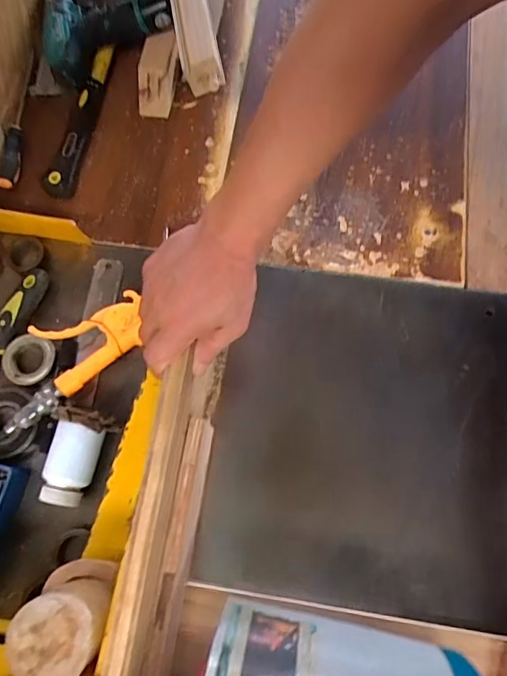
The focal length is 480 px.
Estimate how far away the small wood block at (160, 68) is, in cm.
64.9
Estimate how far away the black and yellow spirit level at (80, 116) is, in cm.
64.3
